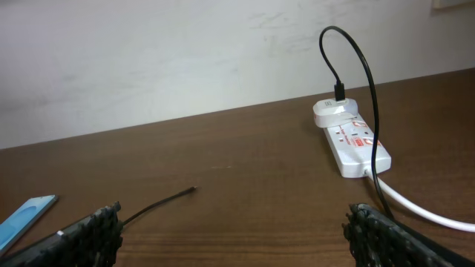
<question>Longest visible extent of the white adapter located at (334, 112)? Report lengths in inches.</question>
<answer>Somewhere around 2.8 in.</answer>
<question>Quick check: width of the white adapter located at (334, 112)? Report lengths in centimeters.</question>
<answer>Roughly 4.5 cm.</answer>
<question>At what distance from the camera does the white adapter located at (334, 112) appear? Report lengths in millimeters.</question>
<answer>About 393 mm from the camera.</answer>
